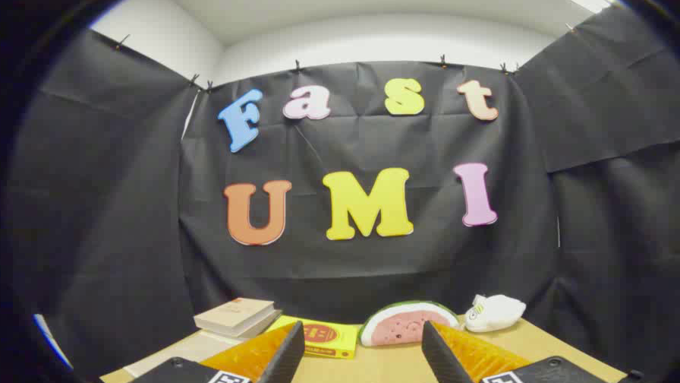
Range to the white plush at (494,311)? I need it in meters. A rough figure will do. 0.51 meters
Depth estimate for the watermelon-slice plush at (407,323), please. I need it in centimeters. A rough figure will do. 57 centimeters
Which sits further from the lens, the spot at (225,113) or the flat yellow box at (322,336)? The spot at (225,113)
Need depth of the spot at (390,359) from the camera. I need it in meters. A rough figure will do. 0.48 meters
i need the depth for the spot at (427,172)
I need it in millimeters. 1000 millimeters
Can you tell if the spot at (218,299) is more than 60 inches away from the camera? No
